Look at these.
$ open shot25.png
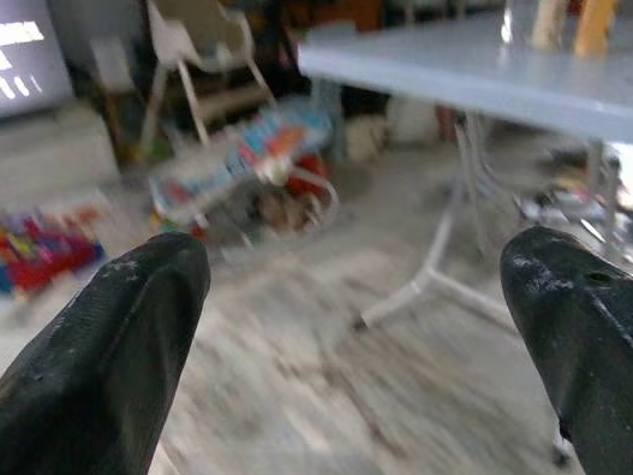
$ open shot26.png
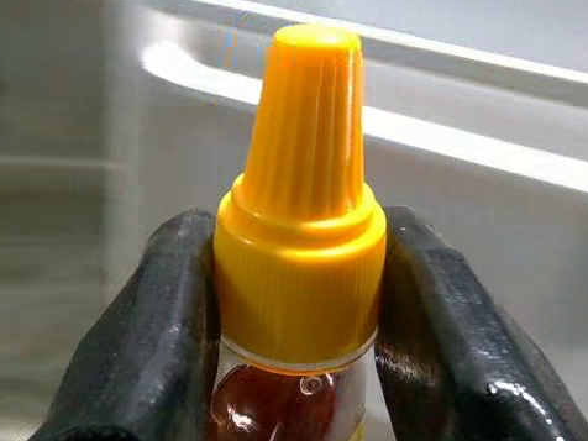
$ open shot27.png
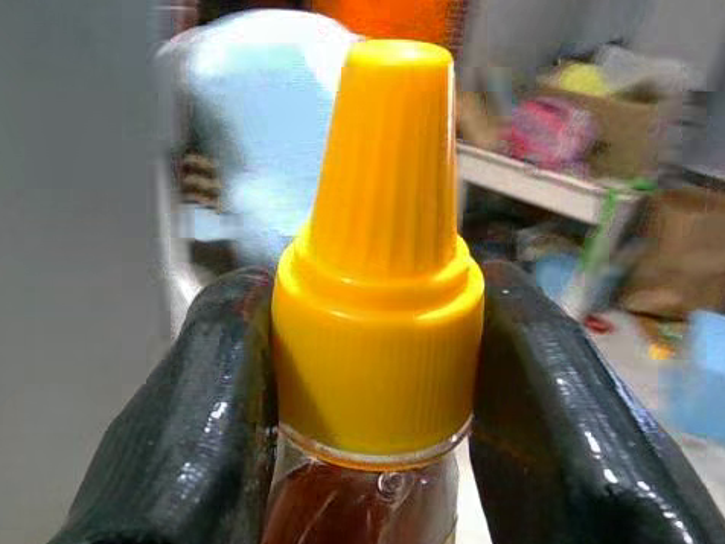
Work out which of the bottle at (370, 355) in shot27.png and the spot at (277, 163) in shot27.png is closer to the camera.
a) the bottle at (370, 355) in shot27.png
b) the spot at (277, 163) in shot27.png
a
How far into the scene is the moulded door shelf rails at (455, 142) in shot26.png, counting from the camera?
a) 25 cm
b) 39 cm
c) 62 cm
a
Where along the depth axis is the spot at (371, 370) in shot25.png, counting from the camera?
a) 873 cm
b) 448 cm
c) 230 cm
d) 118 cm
d
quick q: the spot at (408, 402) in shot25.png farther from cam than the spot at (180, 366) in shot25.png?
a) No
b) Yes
b
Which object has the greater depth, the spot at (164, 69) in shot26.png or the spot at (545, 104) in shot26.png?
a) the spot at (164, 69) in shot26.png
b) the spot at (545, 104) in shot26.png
a
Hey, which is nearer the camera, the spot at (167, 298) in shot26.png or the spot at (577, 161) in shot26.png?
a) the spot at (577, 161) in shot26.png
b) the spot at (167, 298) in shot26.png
b
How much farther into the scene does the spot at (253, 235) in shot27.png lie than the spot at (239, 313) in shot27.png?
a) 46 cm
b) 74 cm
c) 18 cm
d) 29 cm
b
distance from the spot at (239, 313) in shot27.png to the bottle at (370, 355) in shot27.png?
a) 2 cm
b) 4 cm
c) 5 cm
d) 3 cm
a
